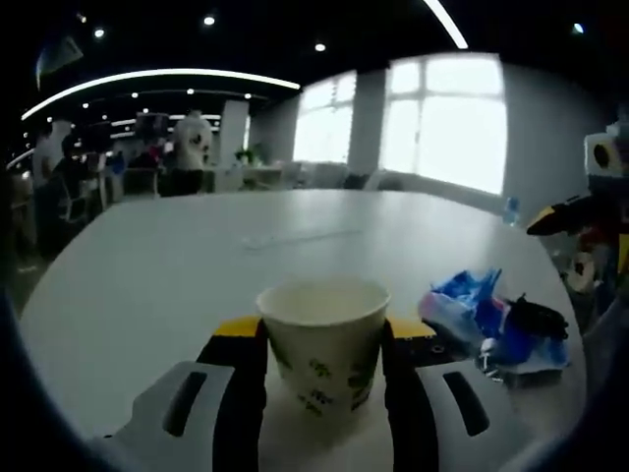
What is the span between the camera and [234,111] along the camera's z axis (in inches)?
180.48

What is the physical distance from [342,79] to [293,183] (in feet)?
7.59

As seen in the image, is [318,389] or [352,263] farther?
[352,263]

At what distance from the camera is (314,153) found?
4.00 meters

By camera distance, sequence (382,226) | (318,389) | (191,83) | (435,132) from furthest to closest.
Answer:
(191,83) > (435,132) > (382,226) > (318,389)

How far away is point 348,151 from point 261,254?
3.26 metres

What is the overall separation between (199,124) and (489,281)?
269.3 cm

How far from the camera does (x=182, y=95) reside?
11.300ft

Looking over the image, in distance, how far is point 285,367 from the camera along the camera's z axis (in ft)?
0.29

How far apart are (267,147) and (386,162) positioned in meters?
3.85

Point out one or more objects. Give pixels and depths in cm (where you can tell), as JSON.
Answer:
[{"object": "white table", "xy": [177, 265], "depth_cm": 25.5}, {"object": "paper cup", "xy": [321, 344], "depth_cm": 7.8}, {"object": "faint clear strip", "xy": [295, 237]}]

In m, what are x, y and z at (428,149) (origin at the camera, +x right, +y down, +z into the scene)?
(1.313, -1.008, 2.239)

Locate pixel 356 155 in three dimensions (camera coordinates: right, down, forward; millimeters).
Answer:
(528, -1186, 3145)

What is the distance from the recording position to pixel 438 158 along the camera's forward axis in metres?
2.15

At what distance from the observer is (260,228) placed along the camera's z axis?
455mm

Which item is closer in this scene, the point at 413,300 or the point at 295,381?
the point at 295,381

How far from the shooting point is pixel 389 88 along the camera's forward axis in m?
2.44

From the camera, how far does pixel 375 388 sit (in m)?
0.12
